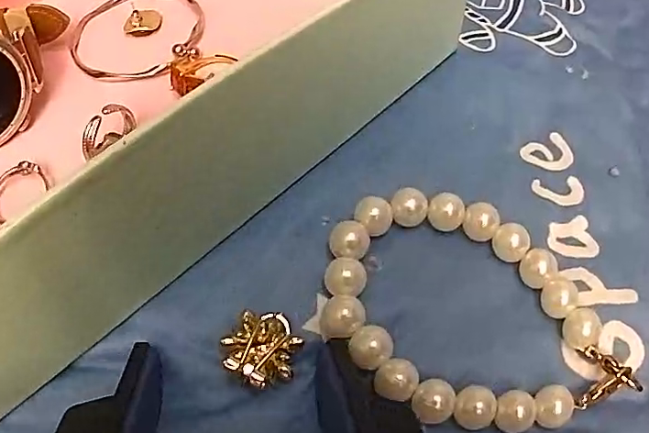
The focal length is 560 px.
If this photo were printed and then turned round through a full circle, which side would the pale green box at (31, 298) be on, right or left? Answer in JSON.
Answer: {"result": "left"}
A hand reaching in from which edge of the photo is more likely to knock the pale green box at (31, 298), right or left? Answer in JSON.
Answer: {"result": "left"}
